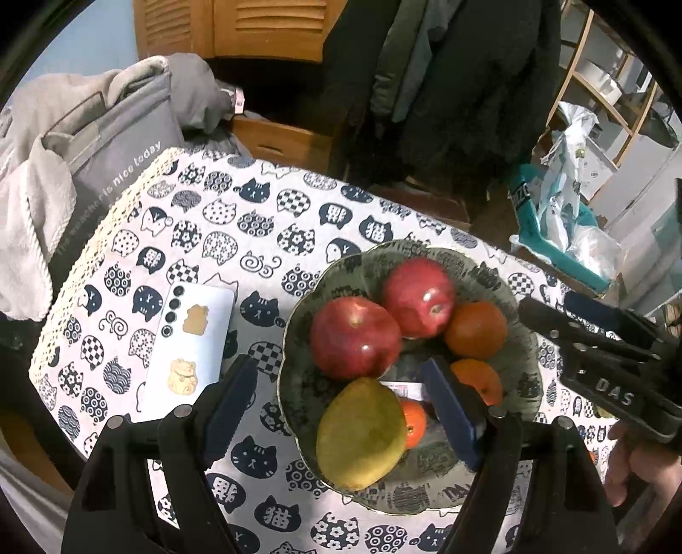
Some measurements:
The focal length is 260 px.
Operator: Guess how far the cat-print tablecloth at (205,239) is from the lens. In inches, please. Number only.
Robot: 10.6
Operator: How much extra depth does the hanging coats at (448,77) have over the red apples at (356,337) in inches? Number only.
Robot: 4.1
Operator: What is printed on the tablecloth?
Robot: Dark cartoon cats on white
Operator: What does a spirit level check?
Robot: A spirit level checks whether a surface is level or plumb.
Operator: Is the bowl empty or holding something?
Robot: The bowl is holding several pieces of fruit.
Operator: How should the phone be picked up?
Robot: Grip it gently by its edges
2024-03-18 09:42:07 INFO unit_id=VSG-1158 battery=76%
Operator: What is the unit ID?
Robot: VSG-1158
